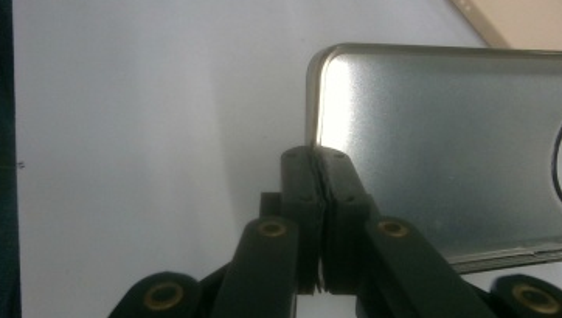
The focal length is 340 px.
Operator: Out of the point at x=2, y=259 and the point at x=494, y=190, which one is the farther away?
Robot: The point at x=2, y=259
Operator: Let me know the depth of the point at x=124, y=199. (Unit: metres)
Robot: 0.153 meters
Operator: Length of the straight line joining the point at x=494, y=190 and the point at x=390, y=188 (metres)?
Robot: 0.042 meters
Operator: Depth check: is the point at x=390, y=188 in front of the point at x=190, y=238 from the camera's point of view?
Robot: Yes
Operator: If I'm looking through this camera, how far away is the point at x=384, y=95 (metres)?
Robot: 0.106 meters
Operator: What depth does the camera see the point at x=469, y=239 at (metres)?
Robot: 0.127 meters
